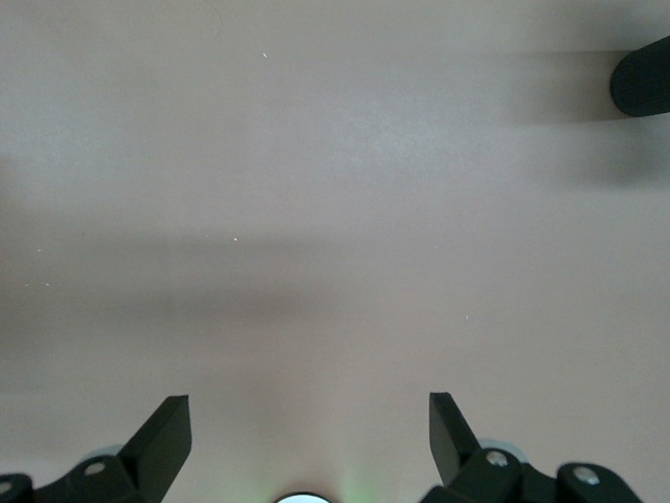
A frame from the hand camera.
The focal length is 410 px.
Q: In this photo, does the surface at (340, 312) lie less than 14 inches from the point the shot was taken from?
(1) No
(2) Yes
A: 1
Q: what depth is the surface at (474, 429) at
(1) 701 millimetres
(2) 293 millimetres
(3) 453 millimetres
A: 1
